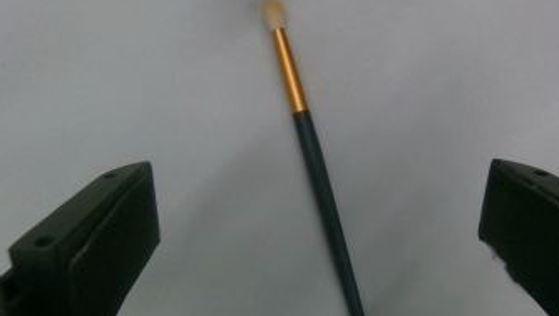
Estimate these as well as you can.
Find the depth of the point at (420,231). It's about 15.5cm away.
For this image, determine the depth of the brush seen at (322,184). Around 14.9cm.
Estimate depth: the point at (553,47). I'd say 16.5cm.
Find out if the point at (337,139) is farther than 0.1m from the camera yes
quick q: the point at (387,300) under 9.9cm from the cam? no
